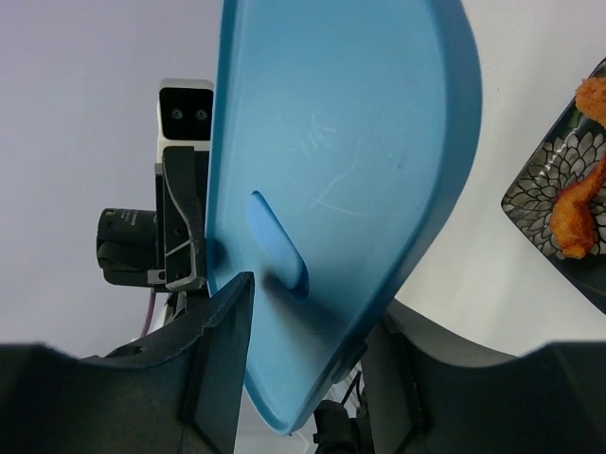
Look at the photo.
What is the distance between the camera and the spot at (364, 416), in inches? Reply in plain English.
Roughly 26.6 in.
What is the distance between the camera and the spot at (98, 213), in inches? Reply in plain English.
Roughly 28.2 in.
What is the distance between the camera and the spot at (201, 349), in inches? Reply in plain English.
Roughly 3.1 in.
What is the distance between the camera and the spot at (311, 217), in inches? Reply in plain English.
Roughly 4.0 in.
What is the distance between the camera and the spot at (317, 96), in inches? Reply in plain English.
Roughly 3.5 in.
